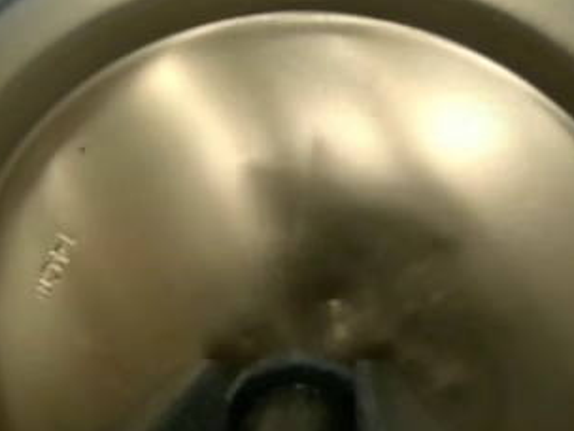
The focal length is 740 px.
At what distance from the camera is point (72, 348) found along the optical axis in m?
0.163

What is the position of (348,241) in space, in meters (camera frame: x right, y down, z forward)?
(0.013, 0.005, 0.148)

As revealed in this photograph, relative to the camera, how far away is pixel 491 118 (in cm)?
14.3

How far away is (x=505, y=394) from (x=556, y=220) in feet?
0.124

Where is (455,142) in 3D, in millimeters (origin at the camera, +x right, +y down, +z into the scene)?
(34, -15, 144)

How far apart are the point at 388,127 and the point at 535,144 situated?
0.030 metres

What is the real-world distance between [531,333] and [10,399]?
113 millimetres

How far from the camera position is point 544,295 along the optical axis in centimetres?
14.5

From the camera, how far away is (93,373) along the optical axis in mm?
163

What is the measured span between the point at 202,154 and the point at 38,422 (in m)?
0.070

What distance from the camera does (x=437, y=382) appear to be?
0.150 meters

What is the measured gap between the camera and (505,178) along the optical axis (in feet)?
0.471

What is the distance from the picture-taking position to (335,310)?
0.491 ft

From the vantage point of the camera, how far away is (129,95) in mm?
154

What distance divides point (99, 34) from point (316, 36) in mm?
43

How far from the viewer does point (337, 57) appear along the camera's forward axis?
146 mm

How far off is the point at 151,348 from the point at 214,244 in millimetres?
27

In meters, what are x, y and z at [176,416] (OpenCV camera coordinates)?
(-0.015, 0.027, 0.102)

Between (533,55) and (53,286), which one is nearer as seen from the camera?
(533,55)
